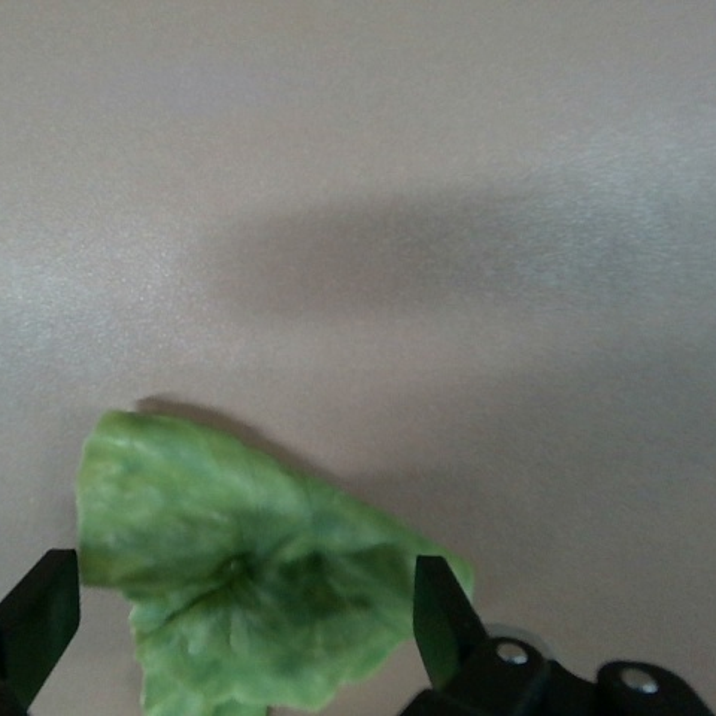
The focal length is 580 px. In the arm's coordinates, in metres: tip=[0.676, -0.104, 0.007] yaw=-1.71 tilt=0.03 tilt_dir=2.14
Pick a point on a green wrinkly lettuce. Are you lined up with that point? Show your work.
Green wrinkly lettuce: pixel (249, 582)
Going straight down, the gripper lands at: (247, 583)
Gap right in the picture ~ 0.001 m
Gap up in the picture ~ 0.001 m
Picture right, in the arm's axes = (cos(yaw), sin(yaw)) = (cos(-1.71), sin(-1.71)) = (-0.139, -0.990)
Picture up, in the arm's axes = (-sin(yaw), cos(yaw)) = (0.990, -0.139)
Move = gap right * picture right + gap up * picture up = 0.001 * (-0.139, -0.990) + 0.001 * (0.990, -0.139) = (0.001, -0.001) m
Target = tip + move = (0.676, -0.104) + (0.001, -0.001) = (0.677, -0.105) m
Length of the move = sqrt(0.001**2 + (-0.001)**2) = 0.001 m
Lined up (within 0.02 m)? 0.001 < 0.02, so yes
